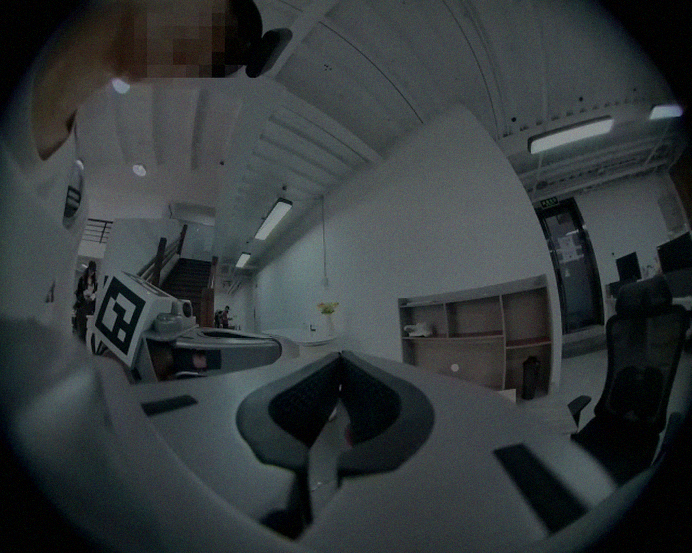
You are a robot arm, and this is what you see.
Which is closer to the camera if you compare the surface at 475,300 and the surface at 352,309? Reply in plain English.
The nearer to the camera, of the surface at 475,300 and the surface at 352,309, is the surface at 475,300.
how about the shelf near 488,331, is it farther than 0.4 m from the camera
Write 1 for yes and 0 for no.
1
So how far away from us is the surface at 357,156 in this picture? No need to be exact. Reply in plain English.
The surface at 357,156 lies at roughly 1.7 m from the camera.
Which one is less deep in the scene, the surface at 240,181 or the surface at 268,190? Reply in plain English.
Between the surface at 268,190 and the surface at 240,181, the nearer to the camera turns out to be the surface at 240,181.
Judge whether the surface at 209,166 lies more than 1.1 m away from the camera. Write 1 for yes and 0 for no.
1
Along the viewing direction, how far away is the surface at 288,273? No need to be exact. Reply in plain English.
The surface at 288,273 sits 2.9 m from the camera.
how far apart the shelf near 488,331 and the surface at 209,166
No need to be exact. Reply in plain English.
distance from the shelf near 488,331 to the surface at 209,166 is roughly 3.2 m
